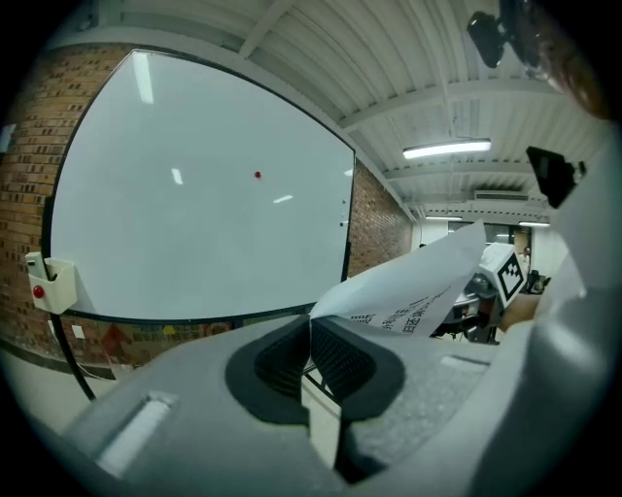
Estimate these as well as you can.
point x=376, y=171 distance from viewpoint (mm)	2403
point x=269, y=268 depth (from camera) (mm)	492
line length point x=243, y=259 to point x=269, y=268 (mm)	97
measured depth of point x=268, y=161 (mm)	451
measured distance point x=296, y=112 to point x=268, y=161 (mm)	301
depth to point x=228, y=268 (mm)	403
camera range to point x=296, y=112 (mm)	493
